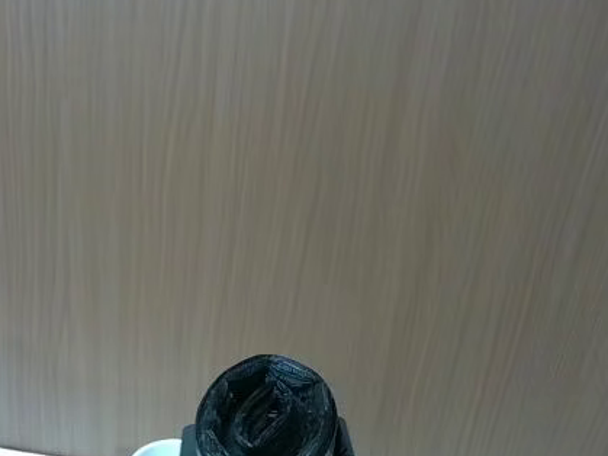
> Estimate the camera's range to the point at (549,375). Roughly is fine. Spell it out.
forty-seven centimetres
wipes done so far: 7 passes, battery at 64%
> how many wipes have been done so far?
7 passes have been done so far.
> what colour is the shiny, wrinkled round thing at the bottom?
it's black.
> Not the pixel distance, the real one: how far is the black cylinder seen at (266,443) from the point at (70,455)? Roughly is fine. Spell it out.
forty-six centimetres
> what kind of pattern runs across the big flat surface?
it has a wood grain pattern of fine streaks running roughly up and down.
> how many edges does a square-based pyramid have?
eight edges
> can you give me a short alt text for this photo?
wood-grain surface above a robot gripper
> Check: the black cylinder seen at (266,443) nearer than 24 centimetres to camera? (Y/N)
Y
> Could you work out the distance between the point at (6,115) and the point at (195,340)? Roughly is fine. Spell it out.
twenty-three centimetres
